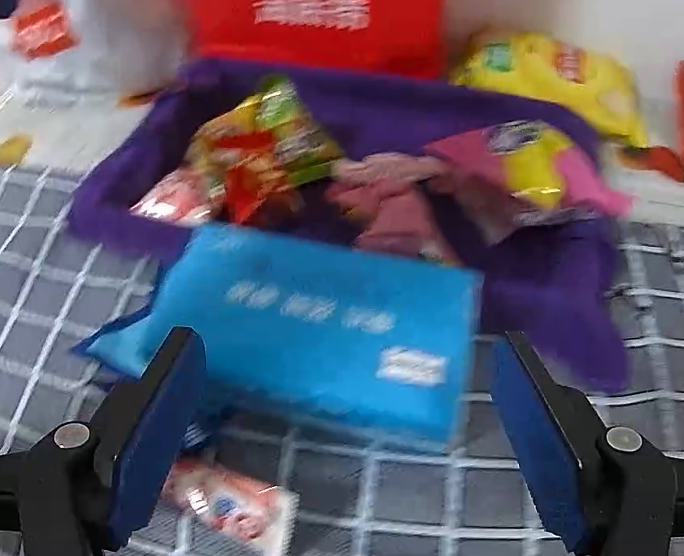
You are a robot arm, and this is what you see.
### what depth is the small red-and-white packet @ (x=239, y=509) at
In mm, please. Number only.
209

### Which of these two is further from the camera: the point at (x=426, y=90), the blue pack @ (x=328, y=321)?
point at (x=426, y=90)

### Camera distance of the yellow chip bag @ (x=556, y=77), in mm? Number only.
398

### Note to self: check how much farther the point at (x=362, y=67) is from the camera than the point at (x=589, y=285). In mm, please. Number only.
140

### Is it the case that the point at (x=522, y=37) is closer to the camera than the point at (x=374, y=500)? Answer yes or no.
No.

